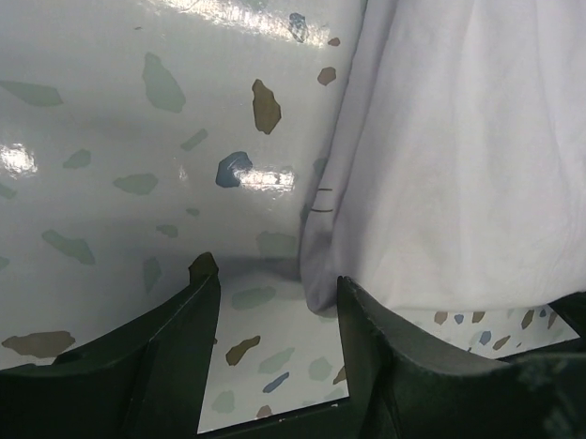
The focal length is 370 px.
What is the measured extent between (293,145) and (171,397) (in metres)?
0.098

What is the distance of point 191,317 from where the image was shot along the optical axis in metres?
0.104

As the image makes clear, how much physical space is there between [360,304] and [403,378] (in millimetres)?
46

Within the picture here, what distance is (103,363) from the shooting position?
6.4 centimetres

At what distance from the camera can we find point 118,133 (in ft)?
0.390

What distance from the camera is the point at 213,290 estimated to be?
135mm

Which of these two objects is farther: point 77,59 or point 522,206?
point 522,206

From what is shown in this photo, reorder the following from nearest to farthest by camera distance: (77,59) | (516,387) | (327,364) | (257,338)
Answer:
1. (516,387)
2. (77,59)
3. (257,338)
4. (327,364)

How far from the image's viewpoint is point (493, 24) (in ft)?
0.482

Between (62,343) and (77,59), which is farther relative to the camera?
(62,343)

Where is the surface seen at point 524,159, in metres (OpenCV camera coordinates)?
(0.113, -0.029, 0.177)

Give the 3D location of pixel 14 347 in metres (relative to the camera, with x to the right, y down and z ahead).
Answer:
(-0.098, 0.045, 0.129)

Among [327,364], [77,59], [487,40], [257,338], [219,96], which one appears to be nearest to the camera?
[77,59]

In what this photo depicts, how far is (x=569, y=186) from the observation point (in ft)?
0.678

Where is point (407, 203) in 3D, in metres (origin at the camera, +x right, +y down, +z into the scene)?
(0.047, -0.007, 0.151)

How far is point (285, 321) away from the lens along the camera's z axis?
179mm

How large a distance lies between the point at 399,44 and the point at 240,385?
16.7 cm

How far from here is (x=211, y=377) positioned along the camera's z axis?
0.172 meters

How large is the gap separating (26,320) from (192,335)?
0.067 metres

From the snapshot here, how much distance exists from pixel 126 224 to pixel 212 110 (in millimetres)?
51

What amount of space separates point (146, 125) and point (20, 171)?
40mm

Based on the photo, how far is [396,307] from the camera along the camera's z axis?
6.98 inches

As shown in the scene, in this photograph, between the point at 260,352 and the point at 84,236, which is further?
the point at 260,352
